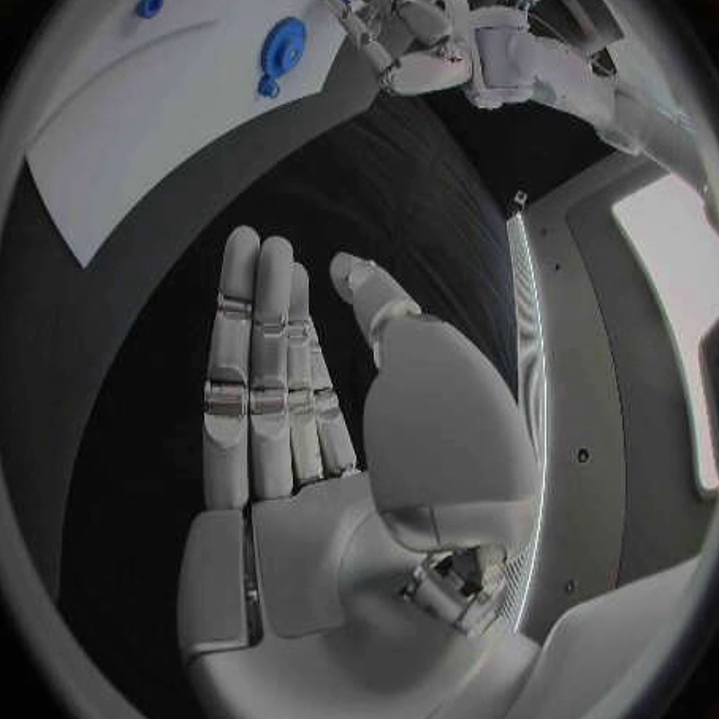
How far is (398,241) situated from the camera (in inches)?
39.82

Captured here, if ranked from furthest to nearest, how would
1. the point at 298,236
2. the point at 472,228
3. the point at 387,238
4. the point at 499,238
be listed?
the point at 499,238, the point at 472,228, the point at 387,238, the point at 298,236

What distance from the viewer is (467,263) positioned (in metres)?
1.409

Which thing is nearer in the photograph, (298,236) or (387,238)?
(298,236)

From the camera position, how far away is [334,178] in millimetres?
856

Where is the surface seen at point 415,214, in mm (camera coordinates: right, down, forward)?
(341, -700, 1144)

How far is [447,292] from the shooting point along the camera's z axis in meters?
1.175

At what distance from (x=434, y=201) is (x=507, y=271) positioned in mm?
1331

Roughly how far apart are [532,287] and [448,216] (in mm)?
1338

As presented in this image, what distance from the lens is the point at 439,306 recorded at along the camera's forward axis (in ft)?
3.618

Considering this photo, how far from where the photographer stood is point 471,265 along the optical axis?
1440 millimetres

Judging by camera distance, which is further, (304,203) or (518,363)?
(518,363)

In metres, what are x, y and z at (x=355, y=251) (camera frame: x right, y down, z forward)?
(-0.016, -0.365, 0.849)

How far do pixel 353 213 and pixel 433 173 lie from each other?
1051mm

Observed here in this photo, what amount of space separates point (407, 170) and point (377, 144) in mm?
253

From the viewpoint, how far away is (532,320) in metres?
1.714

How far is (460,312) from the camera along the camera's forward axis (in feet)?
3.991

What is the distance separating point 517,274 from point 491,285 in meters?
0.934

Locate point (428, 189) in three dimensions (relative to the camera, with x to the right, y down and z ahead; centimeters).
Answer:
(50.0, -98.5, 130.3)

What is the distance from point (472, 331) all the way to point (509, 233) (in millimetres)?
2249

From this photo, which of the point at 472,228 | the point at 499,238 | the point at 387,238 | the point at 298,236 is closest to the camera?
the point at 298,236

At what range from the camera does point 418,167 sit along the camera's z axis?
1.299 m

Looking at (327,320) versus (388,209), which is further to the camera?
(388,209)
